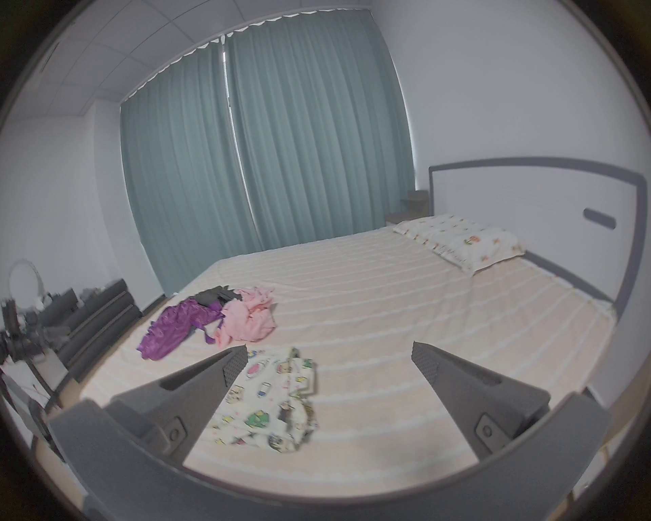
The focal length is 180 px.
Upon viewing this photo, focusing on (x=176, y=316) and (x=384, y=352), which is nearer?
(x=384, y=352)

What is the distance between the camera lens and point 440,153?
3.444 ft

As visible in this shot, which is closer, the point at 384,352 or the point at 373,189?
the point at 384,352

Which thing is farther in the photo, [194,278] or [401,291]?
[194,278]

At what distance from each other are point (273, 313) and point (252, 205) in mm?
1311

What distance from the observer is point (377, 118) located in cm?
132.1

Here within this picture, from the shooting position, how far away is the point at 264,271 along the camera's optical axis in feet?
3.333

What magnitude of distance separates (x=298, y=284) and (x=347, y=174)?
1.212 meters

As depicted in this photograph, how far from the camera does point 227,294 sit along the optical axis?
66.7 centimetres

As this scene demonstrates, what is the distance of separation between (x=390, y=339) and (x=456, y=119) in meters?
1.334

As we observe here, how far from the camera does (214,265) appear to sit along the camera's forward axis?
1.377 metres

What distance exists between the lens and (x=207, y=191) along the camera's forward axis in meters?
1.489

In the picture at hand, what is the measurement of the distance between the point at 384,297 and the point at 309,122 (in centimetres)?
158.5

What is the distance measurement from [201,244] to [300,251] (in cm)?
129.1

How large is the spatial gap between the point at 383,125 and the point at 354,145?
0.365m

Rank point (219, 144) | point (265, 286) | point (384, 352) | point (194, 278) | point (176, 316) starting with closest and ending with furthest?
1. point (384, 352)
2. point (176, 316)
3. point (265, 286)
4. point (219, 144)
5. point (194, 278)

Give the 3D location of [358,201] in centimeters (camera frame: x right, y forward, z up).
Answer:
(32.1, 162.6, 57.2)

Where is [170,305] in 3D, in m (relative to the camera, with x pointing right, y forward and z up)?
(-0.881, 0.783, -0.252)

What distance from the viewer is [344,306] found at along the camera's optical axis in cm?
57.5

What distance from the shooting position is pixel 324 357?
39.8 centimetres

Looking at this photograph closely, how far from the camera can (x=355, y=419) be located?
0.784 feet

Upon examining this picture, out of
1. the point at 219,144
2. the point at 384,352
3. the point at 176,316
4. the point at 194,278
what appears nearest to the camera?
the point at 384,352

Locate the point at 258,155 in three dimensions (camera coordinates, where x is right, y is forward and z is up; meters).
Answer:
(-0.611, 1.404, 0.964)
